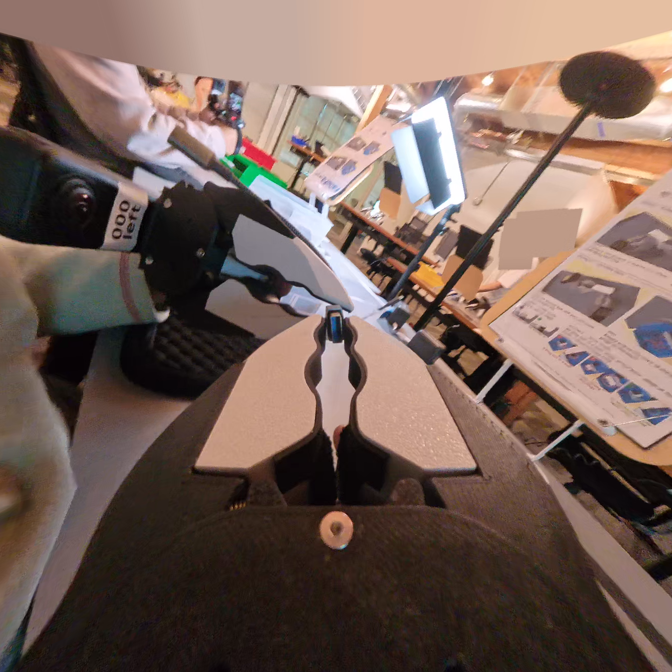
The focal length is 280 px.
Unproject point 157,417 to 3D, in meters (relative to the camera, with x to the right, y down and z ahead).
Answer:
(-0.148, 0.068, 0.234)

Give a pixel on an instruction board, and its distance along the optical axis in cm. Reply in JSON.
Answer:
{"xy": [600, 345], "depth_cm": 45.0}

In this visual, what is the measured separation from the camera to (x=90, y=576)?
0.047 meters

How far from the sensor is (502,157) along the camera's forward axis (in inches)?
195.07

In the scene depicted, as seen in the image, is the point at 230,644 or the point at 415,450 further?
the point at 415,450

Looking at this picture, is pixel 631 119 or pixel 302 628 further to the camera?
pixel 631 119

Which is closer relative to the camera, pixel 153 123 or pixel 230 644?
pixel 230 644

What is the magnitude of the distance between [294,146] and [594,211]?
4.814 metres

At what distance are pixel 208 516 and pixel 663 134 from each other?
3.982 m

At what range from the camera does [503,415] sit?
2.533 m

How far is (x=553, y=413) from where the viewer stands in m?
3.978

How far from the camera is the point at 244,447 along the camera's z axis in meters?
0.068

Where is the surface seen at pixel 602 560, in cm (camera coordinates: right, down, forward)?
(40.1, 33.8, 42.4)

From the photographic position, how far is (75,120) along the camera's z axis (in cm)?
67.5

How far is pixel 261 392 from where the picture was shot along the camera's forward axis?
0.275 feet

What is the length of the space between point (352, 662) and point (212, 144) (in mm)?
1040

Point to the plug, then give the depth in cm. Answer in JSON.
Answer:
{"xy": [334, 327], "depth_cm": 13.4}

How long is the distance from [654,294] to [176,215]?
0.646 meters

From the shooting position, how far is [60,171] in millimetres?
120

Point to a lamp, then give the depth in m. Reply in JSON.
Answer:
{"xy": [429, 163], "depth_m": 0.792}
